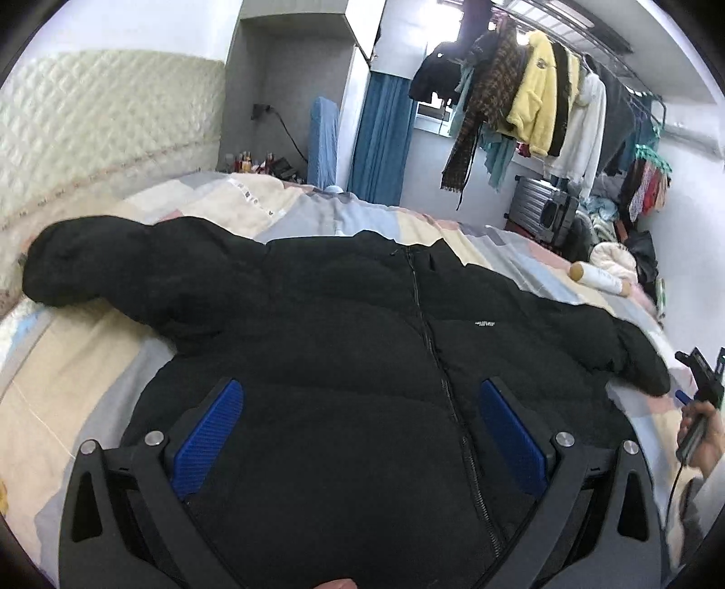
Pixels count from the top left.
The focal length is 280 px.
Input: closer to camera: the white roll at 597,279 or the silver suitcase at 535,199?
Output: Between the silver suitcase at 535,199 and the white roll at 597,279, the nearer to the camera turns out to be the white roll.
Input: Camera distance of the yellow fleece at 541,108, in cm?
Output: In this image, the depth of the yellow fleece at 541,108 is roughly 82.4 cm.
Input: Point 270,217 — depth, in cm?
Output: The range from the camera to point 270,217 is 59.5 cm.
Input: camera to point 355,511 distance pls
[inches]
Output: Point 355,511 has a depth from the camera of 5.4 in.
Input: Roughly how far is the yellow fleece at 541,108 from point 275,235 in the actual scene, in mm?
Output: In the real scene, the yellow fleece at 541,108 and point 275,235 are separated by 1251 mm, point to point.
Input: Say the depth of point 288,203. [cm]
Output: In camera coordinates, point 288,203 has a depth of 69.5 cm.
